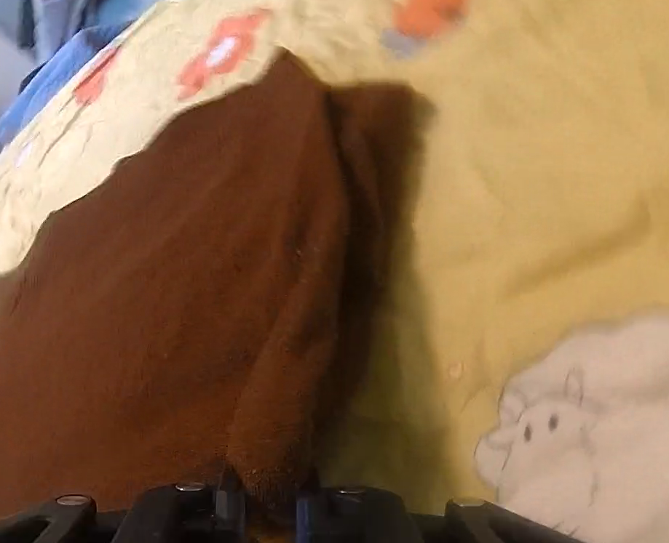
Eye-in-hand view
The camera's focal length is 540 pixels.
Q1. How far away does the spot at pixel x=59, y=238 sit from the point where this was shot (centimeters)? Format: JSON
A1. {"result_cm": 35}

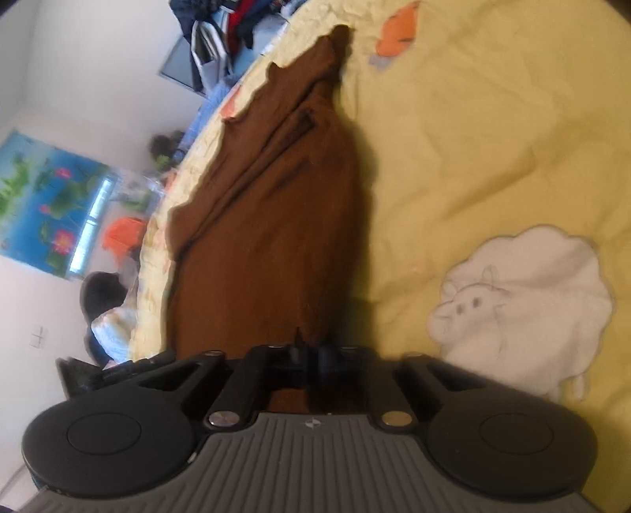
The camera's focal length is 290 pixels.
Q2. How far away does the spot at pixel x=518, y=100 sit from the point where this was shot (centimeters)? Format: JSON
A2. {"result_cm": 10}

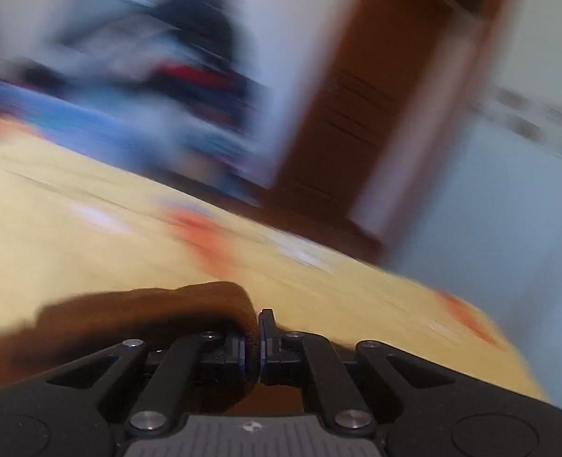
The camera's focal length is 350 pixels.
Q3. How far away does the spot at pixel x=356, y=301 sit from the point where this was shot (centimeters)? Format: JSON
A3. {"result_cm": 51}

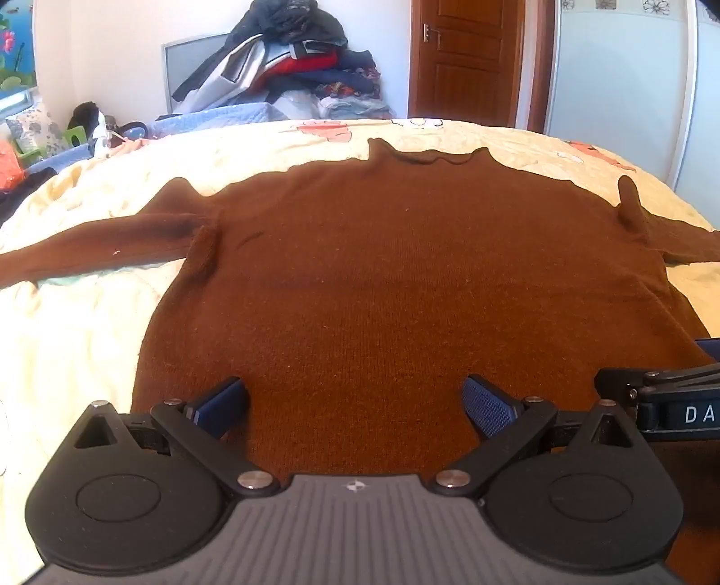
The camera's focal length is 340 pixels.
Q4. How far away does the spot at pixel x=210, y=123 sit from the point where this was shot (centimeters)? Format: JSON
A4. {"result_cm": 75}

